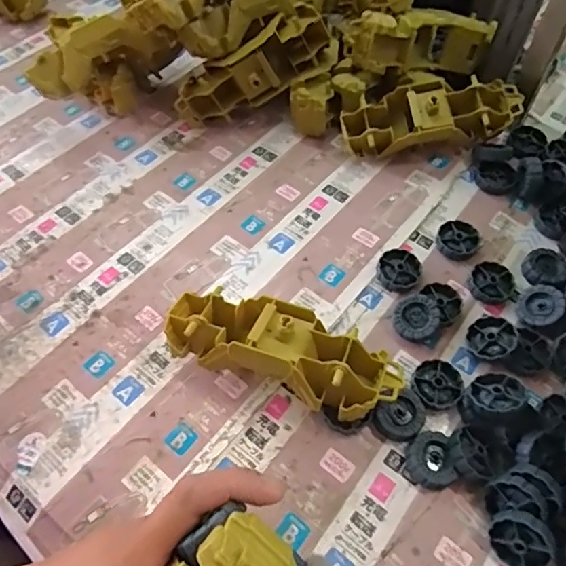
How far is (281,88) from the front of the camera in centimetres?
54.7

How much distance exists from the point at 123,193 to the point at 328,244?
21.8 centimetres

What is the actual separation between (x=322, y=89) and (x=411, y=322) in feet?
0.89

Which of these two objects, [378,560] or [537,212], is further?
[537,212]

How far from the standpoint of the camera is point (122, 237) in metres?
0.49

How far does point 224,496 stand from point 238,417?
127 mm

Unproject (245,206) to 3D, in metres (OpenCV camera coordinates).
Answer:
(-0.038, -0.077, 0.509)

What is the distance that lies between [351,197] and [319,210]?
1.48 inches

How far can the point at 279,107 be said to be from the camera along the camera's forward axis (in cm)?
59.0

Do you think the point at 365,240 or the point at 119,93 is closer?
the point at 365,240

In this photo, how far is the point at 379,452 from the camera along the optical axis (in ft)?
1.23

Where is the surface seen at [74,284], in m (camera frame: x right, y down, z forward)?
(-0.188, 0.001, 0.457)

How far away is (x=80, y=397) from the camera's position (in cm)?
39.8

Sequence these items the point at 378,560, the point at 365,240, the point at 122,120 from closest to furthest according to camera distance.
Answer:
the point at 378,560 < the point at 365,240 < the point at 122,120

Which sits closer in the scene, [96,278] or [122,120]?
[96,278]

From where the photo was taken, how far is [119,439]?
0.38 meters

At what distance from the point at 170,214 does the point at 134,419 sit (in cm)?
20.8

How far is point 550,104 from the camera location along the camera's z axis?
590mm

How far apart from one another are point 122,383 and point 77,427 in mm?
45

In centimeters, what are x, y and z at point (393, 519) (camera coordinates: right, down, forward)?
(7.7, 16.4, 35.1)

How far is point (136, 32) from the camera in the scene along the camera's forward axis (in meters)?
0.52

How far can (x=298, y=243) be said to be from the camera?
0.48m

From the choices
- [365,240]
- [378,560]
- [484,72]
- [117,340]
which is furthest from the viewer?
[484,72]
